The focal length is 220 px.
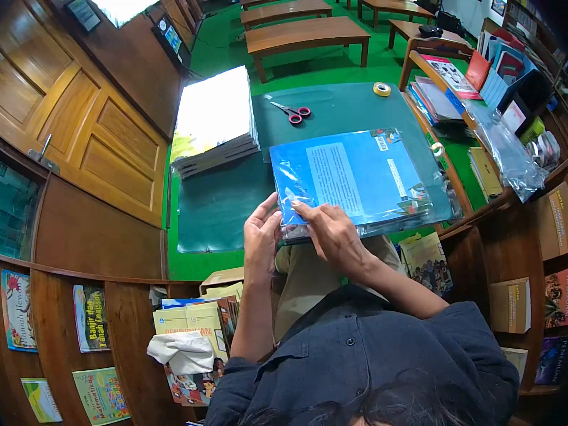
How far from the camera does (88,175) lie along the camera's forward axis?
2.315 ft

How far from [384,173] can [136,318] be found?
0.890 m

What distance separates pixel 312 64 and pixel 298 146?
4.540 feet

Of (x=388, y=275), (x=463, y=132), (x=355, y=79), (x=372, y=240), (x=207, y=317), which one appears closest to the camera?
(x=388, y=275)

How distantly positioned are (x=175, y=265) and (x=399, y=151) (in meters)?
1.263

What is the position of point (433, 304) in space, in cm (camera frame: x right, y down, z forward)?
(26.0, 15.4, 28.5)

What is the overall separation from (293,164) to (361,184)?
0.462ft

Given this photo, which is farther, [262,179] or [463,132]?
[463,132]

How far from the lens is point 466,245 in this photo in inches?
26.19

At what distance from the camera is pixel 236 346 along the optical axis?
323mm

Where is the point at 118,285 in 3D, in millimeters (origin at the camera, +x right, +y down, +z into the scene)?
(-568, 252, 563)

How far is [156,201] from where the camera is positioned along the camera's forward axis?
126.0 centimetres

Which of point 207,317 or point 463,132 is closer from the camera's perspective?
point 207,317

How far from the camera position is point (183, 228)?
444 millimetres

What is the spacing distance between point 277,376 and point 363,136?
0.465 metres

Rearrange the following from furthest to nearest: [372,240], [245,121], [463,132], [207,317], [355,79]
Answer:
1. [355,79]
2. [463,132]
3. [372,240]
4. [207,317]
5. [245,121]

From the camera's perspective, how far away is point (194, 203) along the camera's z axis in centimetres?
46.1

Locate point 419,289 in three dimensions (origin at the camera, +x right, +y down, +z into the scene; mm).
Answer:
(226, 125, 293)

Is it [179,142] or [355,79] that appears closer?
[179,142]

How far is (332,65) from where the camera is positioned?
1423 mm

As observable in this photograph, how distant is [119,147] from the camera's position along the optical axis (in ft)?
3.008

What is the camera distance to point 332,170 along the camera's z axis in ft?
1.383

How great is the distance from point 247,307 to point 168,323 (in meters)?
0.342
